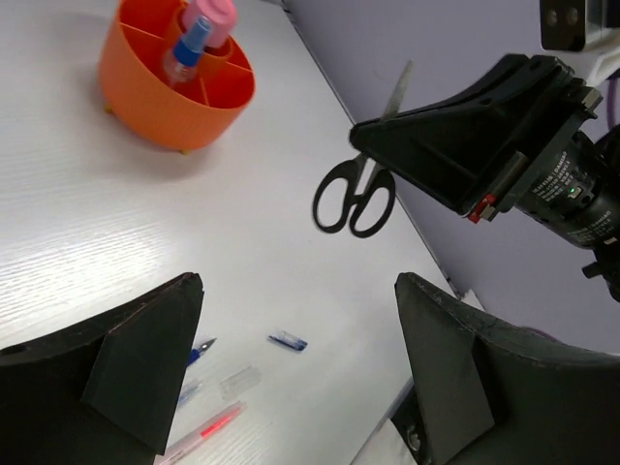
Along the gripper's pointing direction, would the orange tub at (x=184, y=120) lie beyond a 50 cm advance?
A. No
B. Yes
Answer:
A
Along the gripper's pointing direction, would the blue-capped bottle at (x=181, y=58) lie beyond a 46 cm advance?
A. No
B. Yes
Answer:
A
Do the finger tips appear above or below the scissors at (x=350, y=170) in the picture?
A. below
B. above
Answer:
A
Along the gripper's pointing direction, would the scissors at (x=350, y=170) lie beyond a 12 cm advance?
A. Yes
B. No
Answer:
B
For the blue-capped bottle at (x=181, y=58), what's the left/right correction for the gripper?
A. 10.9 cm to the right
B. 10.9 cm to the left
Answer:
B
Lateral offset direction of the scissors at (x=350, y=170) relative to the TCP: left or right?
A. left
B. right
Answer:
B
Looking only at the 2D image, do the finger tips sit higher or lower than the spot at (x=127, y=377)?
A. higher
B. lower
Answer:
A
